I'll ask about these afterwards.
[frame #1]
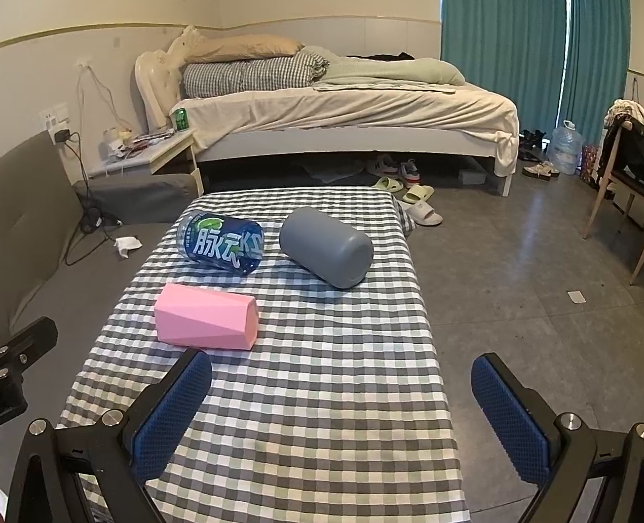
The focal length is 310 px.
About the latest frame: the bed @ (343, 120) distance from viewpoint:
1.50 m.
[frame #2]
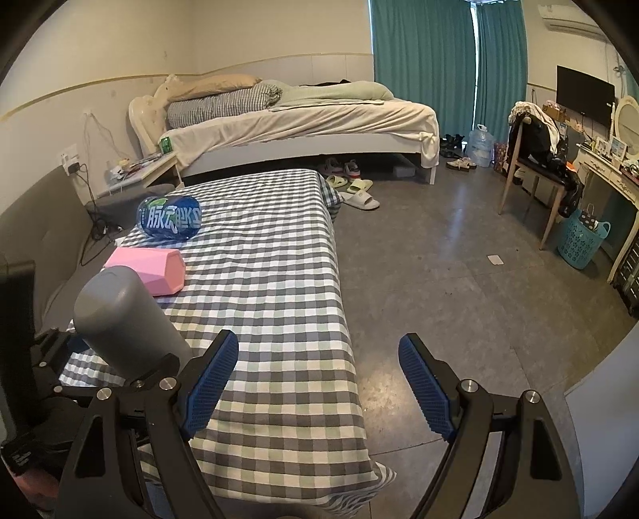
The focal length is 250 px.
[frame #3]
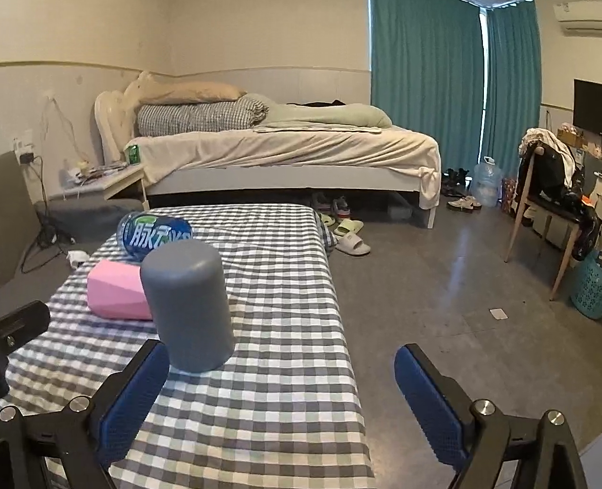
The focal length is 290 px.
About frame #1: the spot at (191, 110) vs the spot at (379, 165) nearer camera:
The spot at (191, 110).
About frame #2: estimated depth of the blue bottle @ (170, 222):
0.31 m.
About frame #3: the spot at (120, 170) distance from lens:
1.32 m.
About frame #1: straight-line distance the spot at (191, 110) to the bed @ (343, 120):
0.85 m.
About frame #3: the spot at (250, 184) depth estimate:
1.67 m.
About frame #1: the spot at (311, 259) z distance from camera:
0.36 m.
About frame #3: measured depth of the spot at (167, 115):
1.65 m.
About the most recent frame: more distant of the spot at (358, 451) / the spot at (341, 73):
The spot at (341, 73).
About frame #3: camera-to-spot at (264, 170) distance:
1.64 m.
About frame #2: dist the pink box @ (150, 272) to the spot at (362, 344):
0.68 m.
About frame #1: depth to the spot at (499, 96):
1.39 m.
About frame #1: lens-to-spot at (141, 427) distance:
0.06 m.
